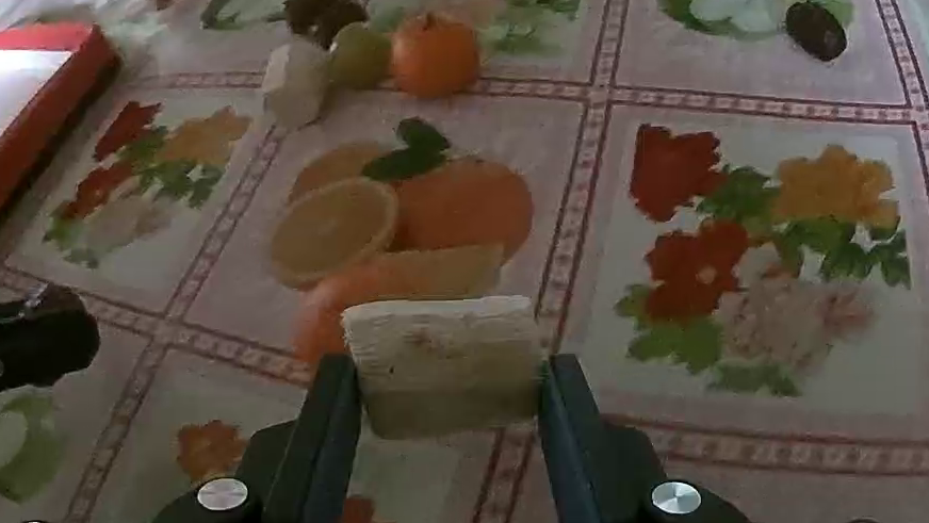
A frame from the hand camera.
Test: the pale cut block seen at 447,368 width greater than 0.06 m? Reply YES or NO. NO.
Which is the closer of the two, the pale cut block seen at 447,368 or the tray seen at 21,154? It's the pale cut block.
